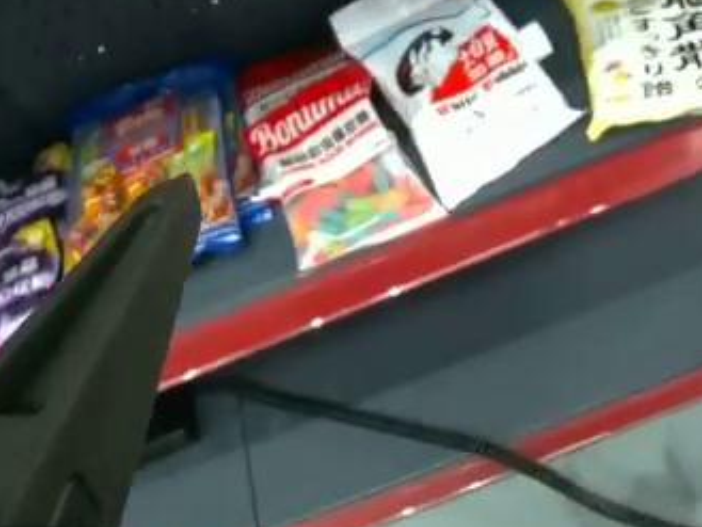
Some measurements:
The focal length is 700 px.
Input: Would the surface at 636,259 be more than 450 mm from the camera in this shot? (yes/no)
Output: Yes
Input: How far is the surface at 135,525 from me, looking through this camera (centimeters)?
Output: 95.1 cm
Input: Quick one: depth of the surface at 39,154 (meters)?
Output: 0.736 m
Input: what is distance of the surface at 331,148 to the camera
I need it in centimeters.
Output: 59.2 cm
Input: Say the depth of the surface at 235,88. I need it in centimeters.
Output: 72.2 cm
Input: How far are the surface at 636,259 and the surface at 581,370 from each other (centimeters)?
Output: 17.3 cm
